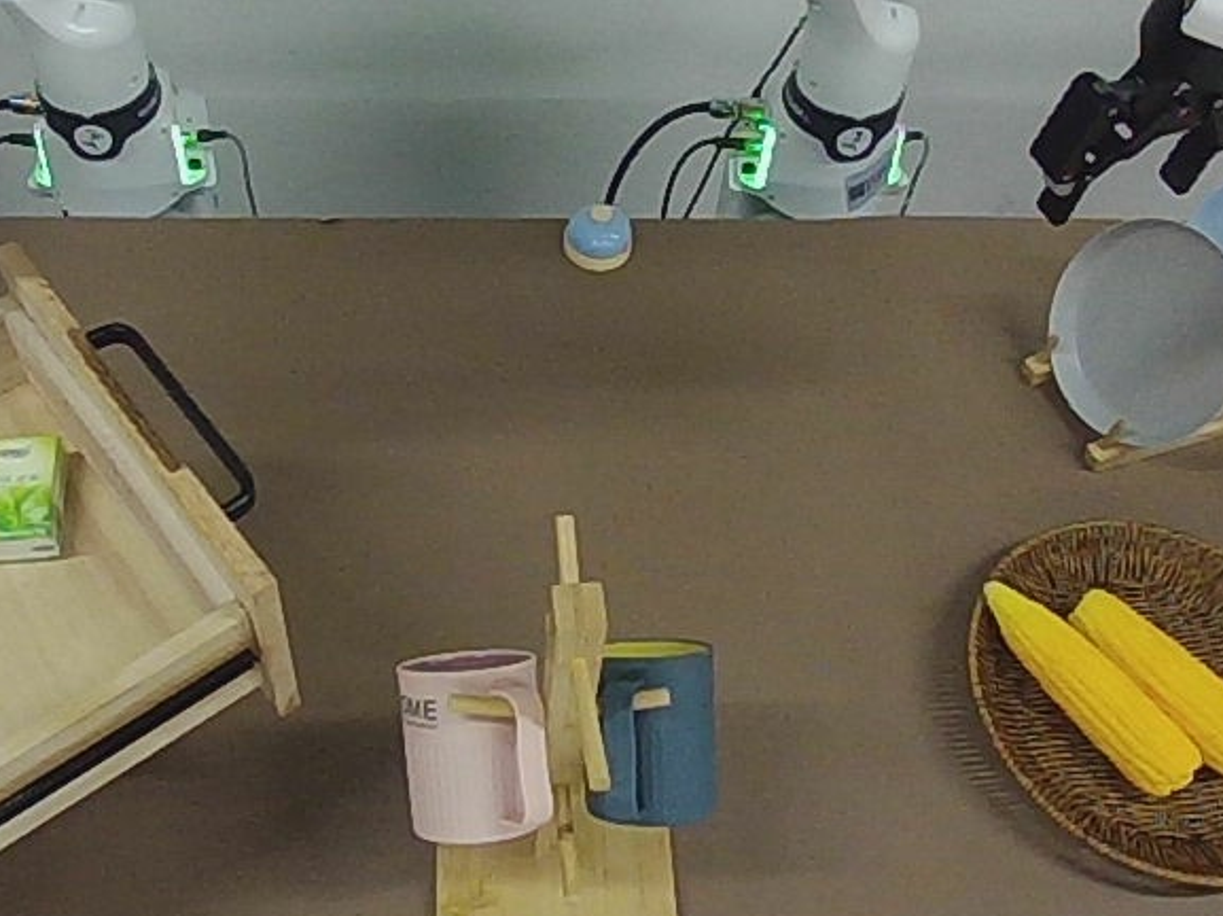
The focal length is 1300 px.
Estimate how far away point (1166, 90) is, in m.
0.706
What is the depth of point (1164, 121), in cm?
71.7
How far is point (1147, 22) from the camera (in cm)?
69.6
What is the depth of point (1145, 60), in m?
0.700
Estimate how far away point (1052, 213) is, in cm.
77.5
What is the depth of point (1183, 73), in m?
0.684
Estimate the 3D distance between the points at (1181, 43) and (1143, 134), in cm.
5.9
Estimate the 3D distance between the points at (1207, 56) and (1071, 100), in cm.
6.8
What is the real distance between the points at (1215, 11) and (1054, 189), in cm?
16.9
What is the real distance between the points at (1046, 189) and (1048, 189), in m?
0.001
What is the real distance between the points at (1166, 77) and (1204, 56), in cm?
2.3
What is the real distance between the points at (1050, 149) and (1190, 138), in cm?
11.2
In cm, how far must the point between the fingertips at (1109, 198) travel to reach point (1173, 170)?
4.4
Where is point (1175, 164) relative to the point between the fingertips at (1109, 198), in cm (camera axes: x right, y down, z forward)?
4.1, -2.1, 0.1
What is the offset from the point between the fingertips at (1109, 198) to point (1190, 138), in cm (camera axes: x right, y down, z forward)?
4.1, -3.3, -1.6
